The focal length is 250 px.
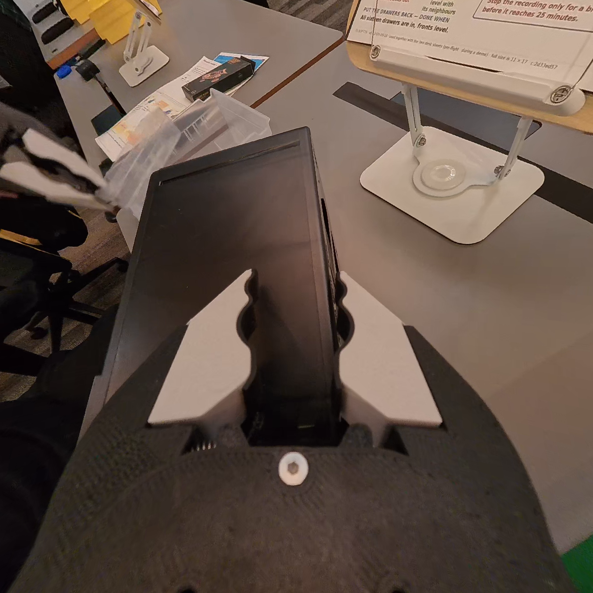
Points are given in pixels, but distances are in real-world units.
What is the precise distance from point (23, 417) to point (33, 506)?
130 millimetres

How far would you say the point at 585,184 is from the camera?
0.339m

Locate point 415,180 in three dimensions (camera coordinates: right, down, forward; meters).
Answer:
(0.195, -0.189, 0.406)

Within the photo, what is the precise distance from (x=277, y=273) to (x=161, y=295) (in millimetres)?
87

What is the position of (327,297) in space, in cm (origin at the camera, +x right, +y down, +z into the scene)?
(1.8, 0.0, 14.3)

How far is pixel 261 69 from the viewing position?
0.684 m

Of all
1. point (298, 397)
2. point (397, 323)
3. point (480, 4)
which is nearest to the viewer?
point (397, 323)

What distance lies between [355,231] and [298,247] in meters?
0.275

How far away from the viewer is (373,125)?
1.615 ft

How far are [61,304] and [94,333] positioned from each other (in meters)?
1.025

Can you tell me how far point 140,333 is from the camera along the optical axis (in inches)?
6.60

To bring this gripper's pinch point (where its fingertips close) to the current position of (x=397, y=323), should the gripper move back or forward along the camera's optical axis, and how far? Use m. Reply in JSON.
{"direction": "back", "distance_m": 0.059}

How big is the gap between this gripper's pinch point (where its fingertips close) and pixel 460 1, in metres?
0.322

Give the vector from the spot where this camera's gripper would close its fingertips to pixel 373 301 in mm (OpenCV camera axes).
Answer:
(32, 17, -47)

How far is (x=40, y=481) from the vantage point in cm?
27.9

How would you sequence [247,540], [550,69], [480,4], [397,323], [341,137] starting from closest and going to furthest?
1. [247,540]
2. [397,323]
3. [550,69]
4. [480,4]
5. [341,137]

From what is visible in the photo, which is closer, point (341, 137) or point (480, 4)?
point (480, 4)

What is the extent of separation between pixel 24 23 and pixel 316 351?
274.6 cm

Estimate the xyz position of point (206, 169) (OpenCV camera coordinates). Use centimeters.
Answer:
(-8.3, -11.7, 22.9)

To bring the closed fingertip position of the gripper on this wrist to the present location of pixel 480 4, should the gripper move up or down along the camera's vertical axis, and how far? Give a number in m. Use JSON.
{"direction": "up", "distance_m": 0.255}

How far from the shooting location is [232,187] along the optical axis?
20.8 centimetres

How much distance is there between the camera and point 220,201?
0.670 feet

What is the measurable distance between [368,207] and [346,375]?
40.3 centimetres

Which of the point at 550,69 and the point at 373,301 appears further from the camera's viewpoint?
the point at 550,69

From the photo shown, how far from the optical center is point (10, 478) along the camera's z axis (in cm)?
26.6

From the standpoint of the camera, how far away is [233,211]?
195 millimetres

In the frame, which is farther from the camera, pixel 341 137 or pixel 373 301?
pixel 341 137
